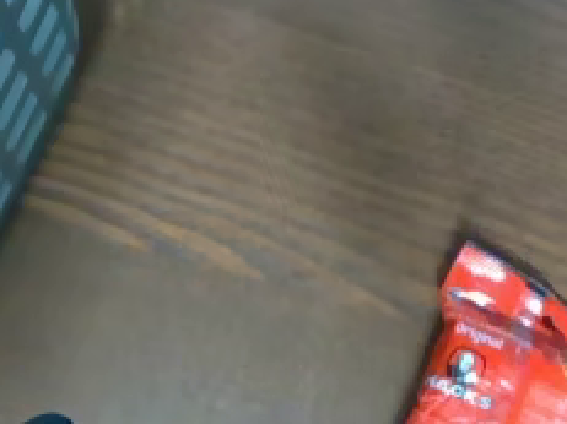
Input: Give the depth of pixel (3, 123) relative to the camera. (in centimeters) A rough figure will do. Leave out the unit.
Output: 34
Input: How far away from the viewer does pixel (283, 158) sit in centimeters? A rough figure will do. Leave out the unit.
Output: 44
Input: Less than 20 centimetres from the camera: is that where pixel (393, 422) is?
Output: no
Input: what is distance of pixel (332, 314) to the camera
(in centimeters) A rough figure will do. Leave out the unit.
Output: 42
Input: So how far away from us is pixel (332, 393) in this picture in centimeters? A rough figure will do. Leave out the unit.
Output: 41
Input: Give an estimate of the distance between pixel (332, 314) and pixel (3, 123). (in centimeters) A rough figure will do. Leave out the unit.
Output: 18
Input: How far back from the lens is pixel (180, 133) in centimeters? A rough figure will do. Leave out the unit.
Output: 44
